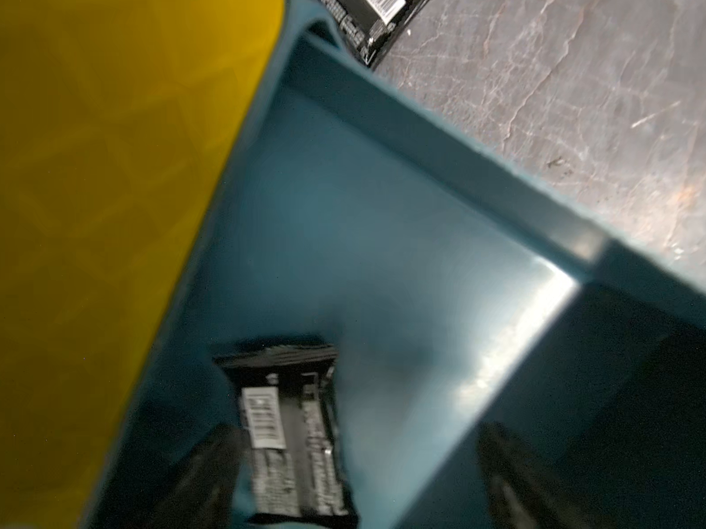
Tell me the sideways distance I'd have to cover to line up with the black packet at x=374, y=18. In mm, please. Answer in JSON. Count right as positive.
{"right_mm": 10}

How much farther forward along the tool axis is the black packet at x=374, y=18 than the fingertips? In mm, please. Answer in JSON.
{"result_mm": 153}

